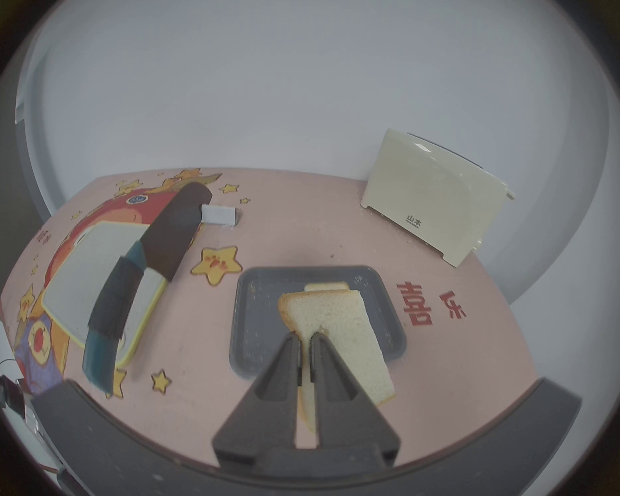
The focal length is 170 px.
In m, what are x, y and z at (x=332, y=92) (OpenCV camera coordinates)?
(0.052, -0.352, 0.305)

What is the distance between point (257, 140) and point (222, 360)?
1.465 feet

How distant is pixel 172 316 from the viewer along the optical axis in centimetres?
13.5

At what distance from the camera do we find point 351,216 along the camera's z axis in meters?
0.310

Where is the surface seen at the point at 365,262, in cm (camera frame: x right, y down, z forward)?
(7.6, 2.0, 22.9)

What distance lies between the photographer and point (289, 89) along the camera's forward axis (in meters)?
0.296

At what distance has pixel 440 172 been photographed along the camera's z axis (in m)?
0.209

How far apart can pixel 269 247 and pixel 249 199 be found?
0.136 m

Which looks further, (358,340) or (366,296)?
(366,296)

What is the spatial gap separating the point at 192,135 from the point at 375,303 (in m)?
0.542

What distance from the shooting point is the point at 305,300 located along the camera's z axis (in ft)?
0.304

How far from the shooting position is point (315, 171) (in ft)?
1.449

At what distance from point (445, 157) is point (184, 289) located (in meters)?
0.383

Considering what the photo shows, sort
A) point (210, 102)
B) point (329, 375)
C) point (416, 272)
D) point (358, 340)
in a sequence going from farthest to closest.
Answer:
point (210, 102), point (416, 272), point (358, 340), point (329, 375)

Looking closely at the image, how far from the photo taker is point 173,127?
315mm

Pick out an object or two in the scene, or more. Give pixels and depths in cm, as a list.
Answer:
- grey tray (255, 311): 15.5 cm
- bread slice (348, 327): 9.1 cm

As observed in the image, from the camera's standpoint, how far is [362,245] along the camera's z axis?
0.834 feet

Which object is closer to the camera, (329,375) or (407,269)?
(329,375)
